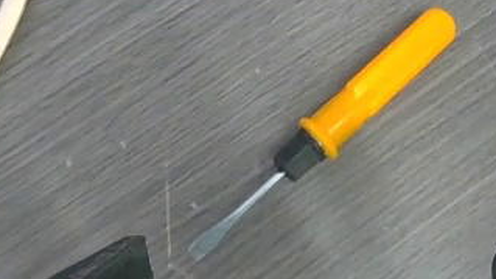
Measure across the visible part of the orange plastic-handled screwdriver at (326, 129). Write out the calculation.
Real span ≈ 13.2 cm
Edge pixels: (199, 258), (445, 11)
Span in pixels = √((445 − 199)² + (258 − 11)²) = 349 px
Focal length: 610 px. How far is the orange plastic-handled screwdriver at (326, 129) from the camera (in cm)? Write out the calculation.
Depth = focal length × real span ÷ span in pixels = 610 × 13.2 ÷ 349 = 23.1 cm
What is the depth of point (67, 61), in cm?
22.8
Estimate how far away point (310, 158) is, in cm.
22.5
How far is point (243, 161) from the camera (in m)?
0.234
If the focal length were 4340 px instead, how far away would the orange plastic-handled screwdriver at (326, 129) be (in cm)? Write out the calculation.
Depth = focal length × real span ÷ span in pixels = 4340 × 13.2 ÷ 349 = 164.1 cm
